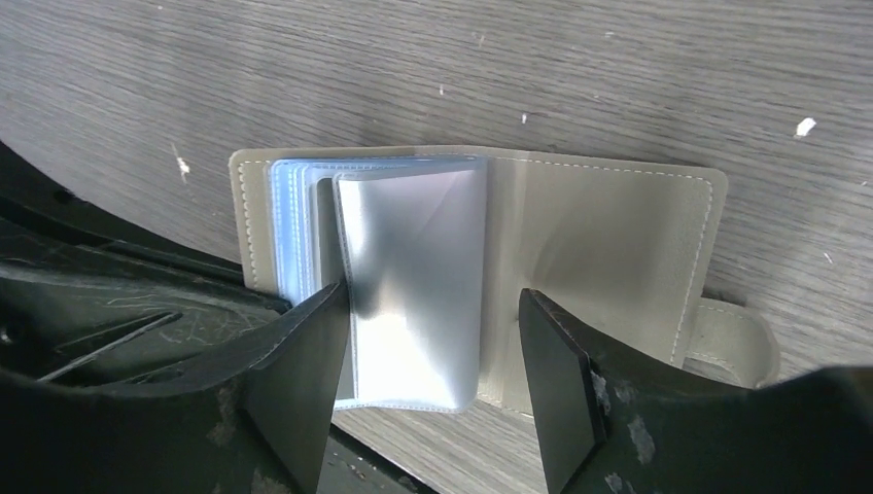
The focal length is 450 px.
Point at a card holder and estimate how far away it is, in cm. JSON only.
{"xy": [601, 225], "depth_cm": 15.0}
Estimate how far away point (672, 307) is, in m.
0.146
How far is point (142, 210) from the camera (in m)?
0.276
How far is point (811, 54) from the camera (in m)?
0.119
